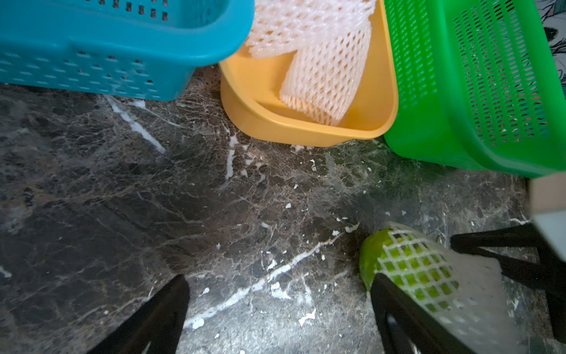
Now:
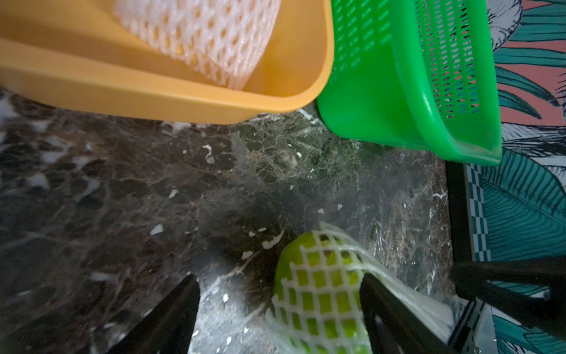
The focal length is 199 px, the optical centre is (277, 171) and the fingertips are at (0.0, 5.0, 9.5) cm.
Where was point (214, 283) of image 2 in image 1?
[316, 246]
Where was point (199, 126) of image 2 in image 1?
[308, 148]
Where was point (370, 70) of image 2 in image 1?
[425, 110]
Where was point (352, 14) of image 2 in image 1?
[410, 73]
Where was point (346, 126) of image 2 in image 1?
[407, 150]
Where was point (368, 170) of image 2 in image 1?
[430, 186]
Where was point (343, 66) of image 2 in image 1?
[404, 106]
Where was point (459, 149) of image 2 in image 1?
[504, 163]
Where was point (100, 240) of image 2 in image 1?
[265, 206]
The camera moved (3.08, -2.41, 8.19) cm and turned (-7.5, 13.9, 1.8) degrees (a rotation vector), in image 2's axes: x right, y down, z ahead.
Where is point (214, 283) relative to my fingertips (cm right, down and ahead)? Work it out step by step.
In image 1: (316, 246)
Lens distortion: small
With the camera's turn undone = (316, 246) rotated by (7.5, -13.9, -1.8) degrees = (268, 216)
Disparity in y = 216 - 283 = -67 px
Pixels from centre = 216 - 171 = 45 px
Depth = (focal length * move down - pixels from centre * move ahead) / disparity = (199 * (-2.41) - 45 * 8.19) / (-67) = (-479.59 - 368.55) / (-67) = -848.14 / (-67) = 12.7 cm
Right of the camera ≈ -4.0 cm
Down from the camera ≈ 6.7 cm
Offset = (right, down, depth) - fingertips = (-4.0, 6.7, 12.7) - (0.0, 5.0, 9.5) = (-4.0, 1.7, 3.2) cm
Would closing now pinch that exact spot? no
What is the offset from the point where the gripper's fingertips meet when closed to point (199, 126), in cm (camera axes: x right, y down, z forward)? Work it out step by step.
In image 1: (308, 148)
Lens distortion: small
With the camera's turn undone = (308, 148) rotated by (7.5, -13.9, -1.8) degrees = (258, 121)
Disparity in x = 258 - 199 = 59 px
Pixels from centre = 258 - 277 = -19 px
Depth = (focal length * move right - pixels from centre * move ahead) / disparity = (199 * 3.08 - (-19) * 8.19) / 59 = (612.92 - (-155.61)) / 59 = 768.53 / 59 = 13.0 cm
Right of the camera ≈ -5.1 cm
Down from the camera ≈ -2.7 cm
Offset = (right, down, depth) - fingertips = (-5.1, -2.7, 13.0) - (0.0, 5.0, 9.5) = (-5.1, -7.7, 3.5) cm
Would closing now pinch that exact spot? no
